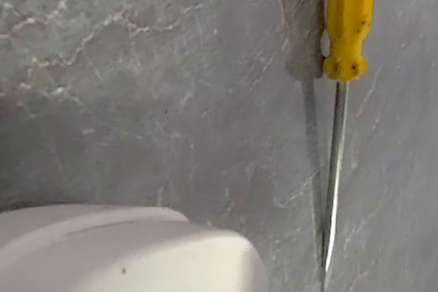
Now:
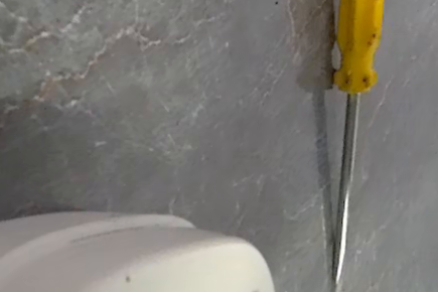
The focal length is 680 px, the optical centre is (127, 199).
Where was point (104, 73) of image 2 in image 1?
[91, 59]
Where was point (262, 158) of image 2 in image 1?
[251, 146]
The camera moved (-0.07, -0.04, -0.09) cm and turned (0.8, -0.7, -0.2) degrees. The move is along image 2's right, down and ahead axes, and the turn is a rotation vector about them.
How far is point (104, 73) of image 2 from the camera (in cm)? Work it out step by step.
In image 1: (91, 59)
Lens distortion: small, but non-square pixels can throw off triangulation
Depth by eye: about 15.7 cm
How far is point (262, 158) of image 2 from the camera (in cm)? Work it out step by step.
In image 1: (251, 146)
Lens distortion: small
Corrected for the turn = (251, 146) rotated by (-0.8, 0.7, 0.2) degrees = (260, 156)
Disparity in x = 260 - 262 = -2 px, too small to triangulate
Depth by eye: about 23.5 cm
